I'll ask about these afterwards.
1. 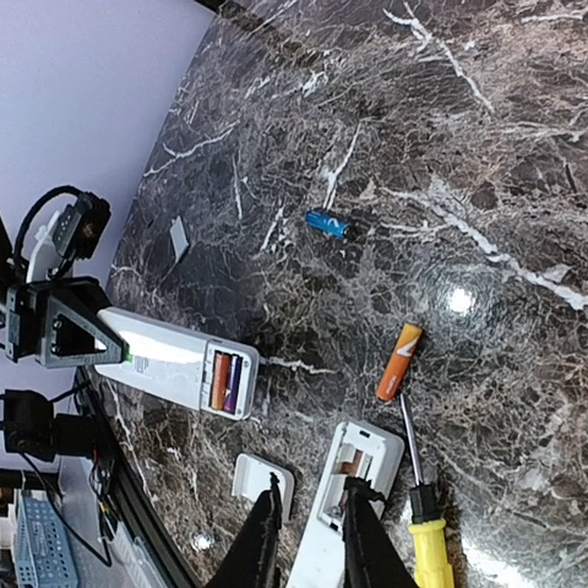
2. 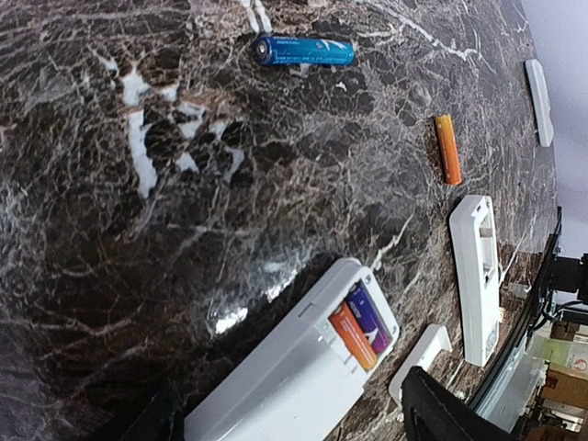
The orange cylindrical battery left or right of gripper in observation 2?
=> right
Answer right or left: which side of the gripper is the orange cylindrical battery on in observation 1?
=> right
